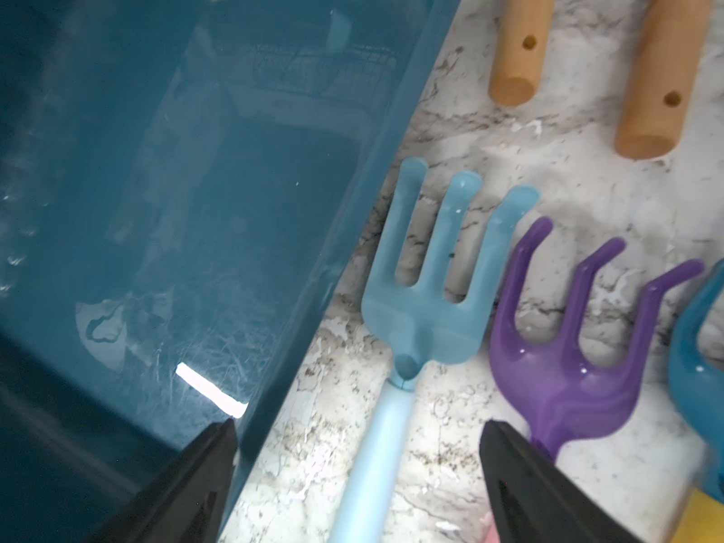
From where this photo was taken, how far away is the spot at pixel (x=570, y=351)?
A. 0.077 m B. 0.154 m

B

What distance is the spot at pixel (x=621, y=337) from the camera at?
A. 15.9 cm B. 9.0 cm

A

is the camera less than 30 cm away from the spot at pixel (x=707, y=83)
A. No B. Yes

B

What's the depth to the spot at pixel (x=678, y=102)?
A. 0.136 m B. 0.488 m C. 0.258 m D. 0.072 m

A

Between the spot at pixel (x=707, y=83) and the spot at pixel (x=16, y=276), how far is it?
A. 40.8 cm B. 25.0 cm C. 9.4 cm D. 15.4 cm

A

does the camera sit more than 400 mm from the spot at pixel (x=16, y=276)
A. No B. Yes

A

